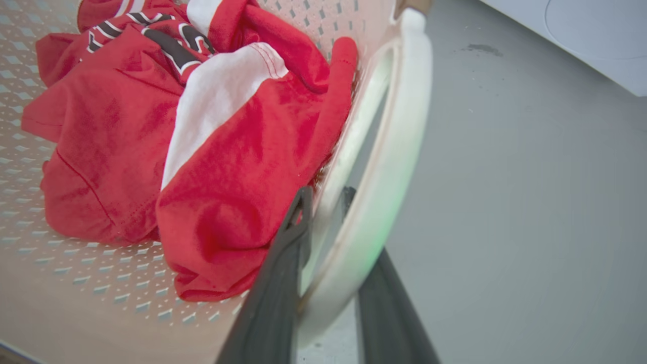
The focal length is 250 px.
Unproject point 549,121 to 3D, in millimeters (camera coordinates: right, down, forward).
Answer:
(245, -61, 256)

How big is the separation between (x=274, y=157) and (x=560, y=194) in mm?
302

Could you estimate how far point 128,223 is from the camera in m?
0.167

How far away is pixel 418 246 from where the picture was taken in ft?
0.848

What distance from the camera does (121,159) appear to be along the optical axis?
166 millimetres

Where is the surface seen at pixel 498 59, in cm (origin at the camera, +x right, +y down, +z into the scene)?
(18.8, -12.6, 25.7)

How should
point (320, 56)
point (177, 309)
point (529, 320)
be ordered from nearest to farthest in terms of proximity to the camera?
1. point (177, 309)
2. point (320, 56)
3. point (529, 320)

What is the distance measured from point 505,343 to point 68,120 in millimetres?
429

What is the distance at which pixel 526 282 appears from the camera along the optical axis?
0.253 meters

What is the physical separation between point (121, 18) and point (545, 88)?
15.88 inches

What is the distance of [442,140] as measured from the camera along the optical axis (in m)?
0.259

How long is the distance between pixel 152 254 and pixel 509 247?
329mm

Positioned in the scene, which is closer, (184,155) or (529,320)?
(184,155)

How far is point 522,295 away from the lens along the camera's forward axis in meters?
0.253

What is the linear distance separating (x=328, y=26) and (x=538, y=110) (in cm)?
24.1

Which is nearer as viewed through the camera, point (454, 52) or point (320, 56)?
point (320, 56)

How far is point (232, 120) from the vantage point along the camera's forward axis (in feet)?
0.548

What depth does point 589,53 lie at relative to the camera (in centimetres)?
24.5

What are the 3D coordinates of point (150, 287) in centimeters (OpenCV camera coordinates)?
(-10.8, 6.9, 15.4)

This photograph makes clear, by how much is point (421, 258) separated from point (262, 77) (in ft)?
0.756

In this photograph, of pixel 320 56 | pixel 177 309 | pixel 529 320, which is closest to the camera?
pixel 177 309

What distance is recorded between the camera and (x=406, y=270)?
25.8cm
